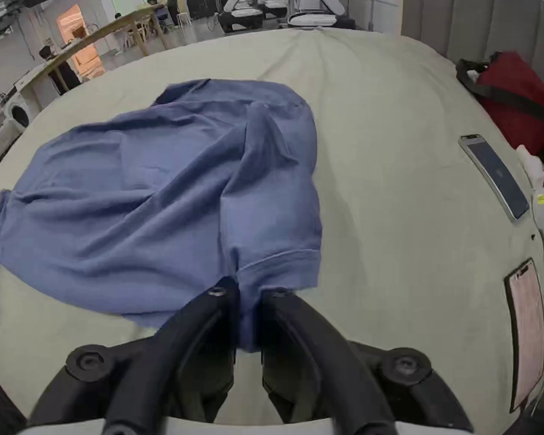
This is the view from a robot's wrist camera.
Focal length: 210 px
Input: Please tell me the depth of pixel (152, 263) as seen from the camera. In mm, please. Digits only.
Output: 147
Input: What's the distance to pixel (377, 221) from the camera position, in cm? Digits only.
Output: 16.5
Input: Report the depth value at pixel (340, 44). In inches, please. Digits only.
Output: 17.3
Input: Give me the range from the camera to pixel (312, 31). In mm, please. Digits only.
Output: 559
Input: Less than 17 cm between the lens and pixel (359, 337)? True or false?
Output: true
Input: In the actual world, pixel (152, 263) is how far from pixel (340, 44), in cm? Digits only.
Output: 66.4
